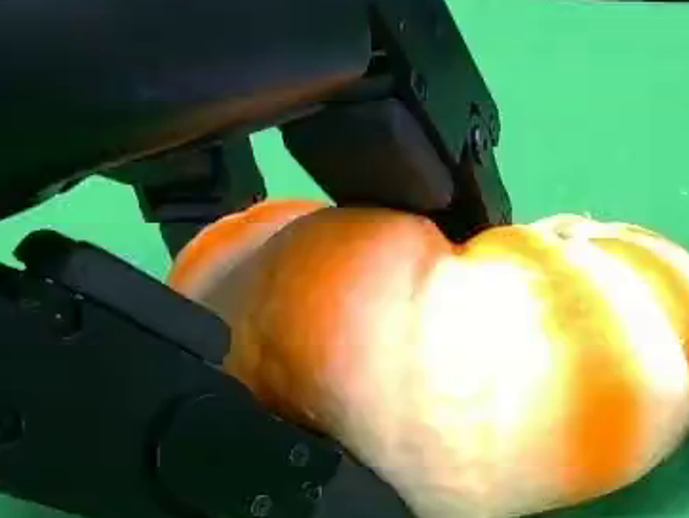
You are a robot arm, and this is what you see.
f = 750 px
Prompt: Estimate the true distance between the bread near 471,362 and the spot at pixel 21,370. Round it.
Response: About 0.06 meters apart.

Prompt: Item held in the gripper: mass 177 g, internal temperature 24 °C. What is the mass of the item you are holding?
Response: 177 g

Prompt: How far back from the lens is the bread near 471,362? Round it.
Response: Around 0.11 meters.

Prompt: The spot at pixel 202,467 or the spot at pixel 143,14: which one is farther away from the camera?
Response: It's the spot at pixel 202,467.

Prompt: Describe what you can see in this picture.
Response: A black robotic gripper is closed around a lumpy, golden-brown and pale item that looks like bread, against a green background.

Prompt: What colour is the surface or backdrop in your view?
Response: It is a plain bright green.

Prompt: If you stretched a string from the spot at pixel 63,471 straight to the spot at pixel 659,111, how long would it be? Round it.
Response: approx 0.25 meters

